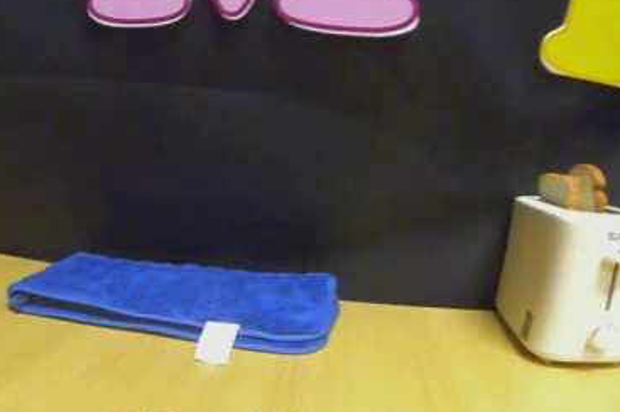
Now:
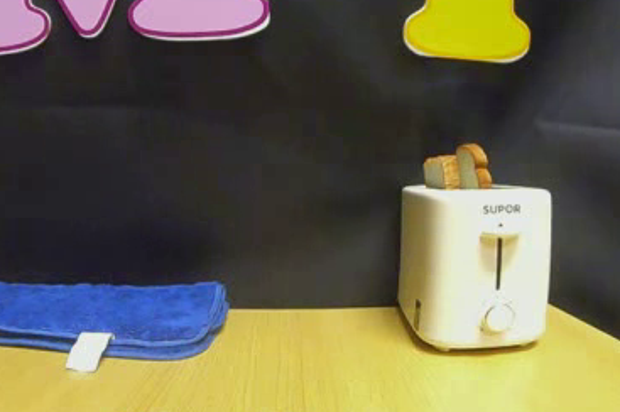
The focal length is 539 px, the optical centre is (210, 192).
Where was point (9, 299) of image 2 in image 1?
[119, 278]
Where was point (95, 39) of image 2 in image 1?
[237, 22]
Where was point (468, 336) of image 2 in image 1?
[574, 351]
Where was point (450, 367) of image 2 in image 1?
[551, 378]
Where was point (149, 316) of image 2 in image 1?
[271, 308]
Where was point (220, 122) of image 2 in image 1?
[357, 118]
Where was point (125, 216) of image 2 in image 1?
[249, 203]
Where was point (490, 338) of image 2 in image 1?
[592, 354]
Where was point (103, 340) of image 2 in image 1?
[231, 331]
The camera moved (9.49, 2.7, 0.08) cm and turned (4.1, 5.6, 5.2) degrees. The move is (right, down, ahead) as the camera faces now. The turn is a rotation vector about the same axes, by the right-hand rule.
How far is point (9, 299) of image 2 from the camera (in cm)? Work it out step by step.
In image 1: (119, 278)
Lens distortion: too large to triangulate
Estimated depth ~ 65.4 cm
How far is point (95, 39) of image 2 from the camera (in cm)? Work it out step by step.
In image 1: (237, 22)
Lens distortion: too large to triangulate
Estimated depth ~ 62.7 cm
